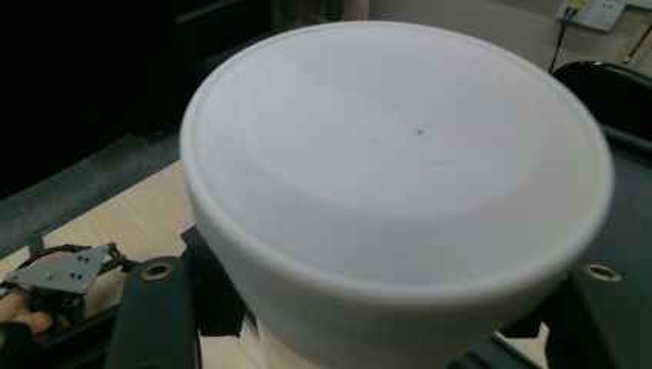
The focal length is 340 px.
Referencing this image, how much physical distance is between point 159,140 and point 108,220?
1103 mm

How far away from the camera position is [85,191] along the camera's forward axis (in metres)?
1.337

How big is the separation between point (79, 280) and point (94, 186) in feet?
3.920

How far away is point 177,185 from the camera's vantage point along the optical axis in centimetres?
64.0

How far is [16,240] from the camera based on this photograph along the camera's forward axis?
1.156 meters

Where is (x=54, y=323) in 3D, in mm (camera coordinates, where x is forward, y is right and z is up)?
(384, -314, -162)

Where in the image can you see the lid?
(400, 171)

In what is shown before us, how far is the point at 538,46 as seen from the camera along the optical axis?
57.27 inches

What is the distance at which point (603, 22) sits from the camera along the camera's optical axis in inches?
48.44

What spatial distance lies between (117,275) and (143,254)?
1.82 inches

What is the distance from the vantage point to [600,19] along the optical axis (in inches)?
48.56

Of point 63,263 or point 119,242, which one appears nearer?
point 63,263

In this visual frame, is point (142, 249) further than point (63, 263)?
Yes

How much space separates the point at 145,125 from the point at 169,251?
1095 millimetres

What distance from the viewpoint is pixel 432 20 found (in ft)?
5.453

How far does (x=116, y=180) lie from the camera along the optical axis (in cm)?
139.5

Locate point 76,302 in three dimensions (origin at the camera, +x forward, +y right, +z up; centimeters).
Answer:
(40.3, -30.3, -14.4)
